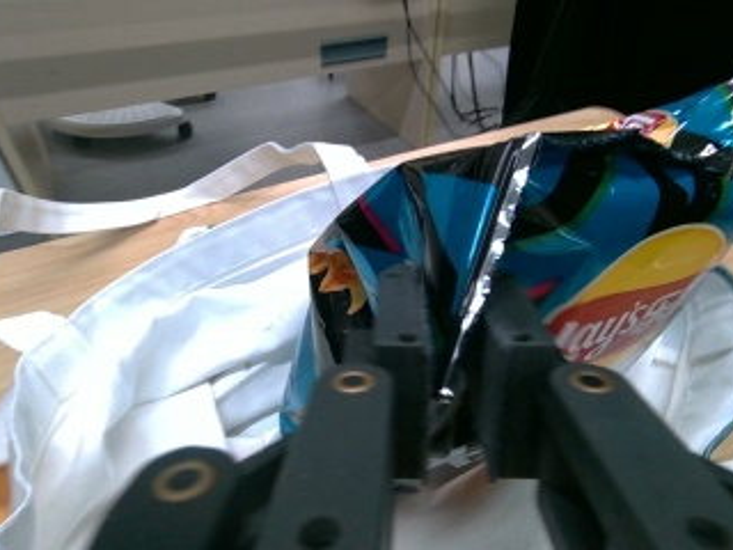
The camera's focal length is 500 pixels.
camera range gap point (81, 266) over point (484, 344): 27.4 centimetres
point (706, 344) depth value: 20.0 centimetres
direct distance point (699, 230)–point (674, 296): 2.5 centimetres
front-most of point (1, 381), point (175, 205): point (1, 381)
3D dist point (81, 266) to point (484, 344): 35.2 centimetres
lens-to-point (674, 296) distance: 12.1 centimetres
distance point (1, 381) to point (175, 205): 17.6 centimetres
